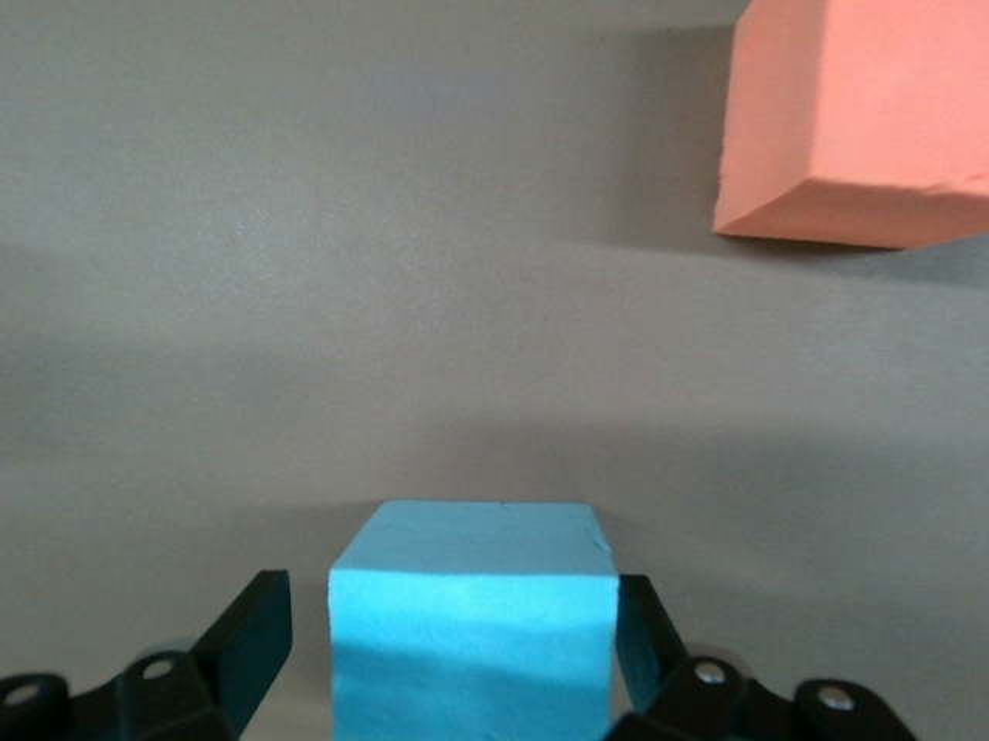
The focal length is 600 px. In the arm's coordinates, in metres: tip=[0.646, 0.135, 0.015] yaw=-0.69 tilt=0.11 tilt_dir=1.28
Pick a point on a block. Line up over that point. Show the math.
Block: pixel (473, 619)
Where the gripper would land: (458, 590)
Error right in the image ≈ 0.007 m
Error up in the image ≈ 0.007 m, after correcting for the viewing angle (in raw pixels, the point is below the landing spot)
Image right, in the arm's axes = (cos(yaw), sin(yaw)) = (cos(-0.69), sin(-0.69)) = (0.771, -0.637)
Image up, in the arm's axes = (-sin(yaw), cos(yaw)) = (0.637, 0.771)
Move = error right × image right + error up × image up = 0.007 × (0.771, -0.637) + 0.007 × (0.637, 0.771) = (0.010, 0.001) m
New position = tip + move = (0.646, 0.135) + (0.010, 0.001) = (0.656, 0.136) m
Distance to move = √(0.010² + 0.001²) = 0.010 m
Already lined up (within 0.02 m)? 0.010 < 0.02, so yes
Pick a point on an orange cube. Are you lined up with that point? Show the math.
Orange cube: pixel (856, 115)
Where the gripper would land: (458, 590)
Error right in the image ≈ 0.087 m
Error up in the image ≈ 0.110 m
Image right, in the arm's axes = (cos(yaw), sin(yaw)) = (cos(-0.69), sin(-0.69)) = (0.771, -0.637)
Image up, in the arm's axes = (-sin(yaw), cos(yaw)) = (0.637, 0.771)
Move = error right × image right + error up × image up = 0.087 × (0.771, -0.637) + 0.110 × (0.637, 0.771) = (0.137, 0.029) m
New position = tip + move = (0.646, 0.135) + (0.137, 0.029) = (0.783, 0.164) m
Distance to move = √(0.137² + 0.029²) = 0.140 m
Lined up (within 0.02 m)? 0.140 ≥ 0.02, so no
